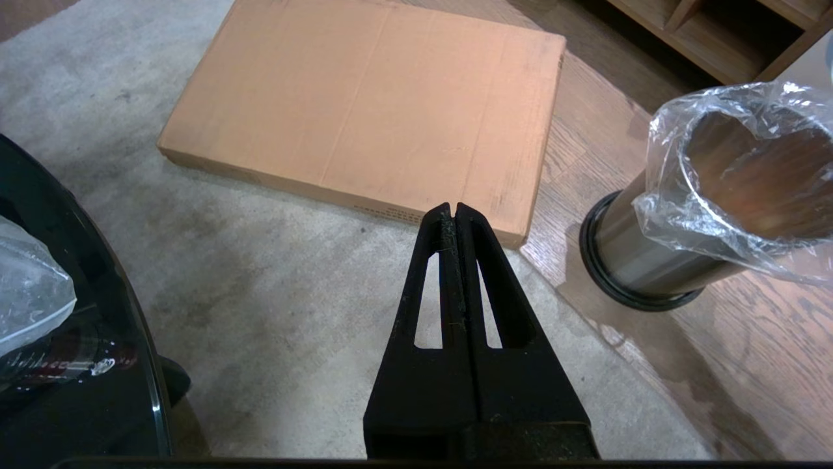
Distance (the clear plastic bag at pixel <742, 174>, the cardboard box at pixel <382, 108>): 58.9 centimeters
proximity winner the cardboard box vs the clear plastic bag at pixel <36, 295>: the clear plastic bag
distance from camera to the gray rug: 75.2 centimeters
